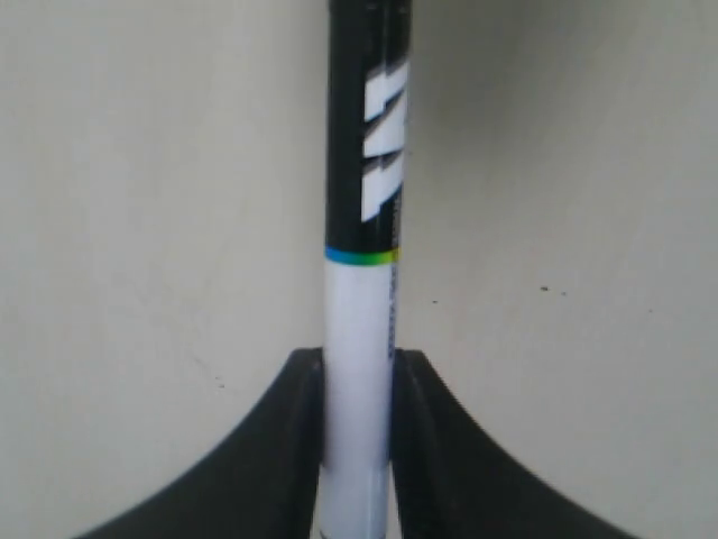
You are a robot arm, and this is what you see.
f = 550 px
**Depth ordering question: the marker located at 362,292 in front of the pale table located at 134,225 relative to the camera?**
yes

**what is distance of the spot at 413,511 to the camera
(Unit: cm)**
8.6

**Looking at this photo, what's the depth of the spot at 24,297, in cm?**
22.2

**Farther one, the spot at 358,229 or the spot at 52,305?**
spot at 52,305

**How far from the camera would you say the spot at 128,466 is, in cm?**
26.9

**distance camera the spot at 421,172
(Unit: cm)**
16.2

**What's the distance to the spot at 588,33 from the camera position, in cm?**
13.6

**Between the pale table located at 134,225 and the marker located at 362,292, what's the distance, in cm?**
12.3

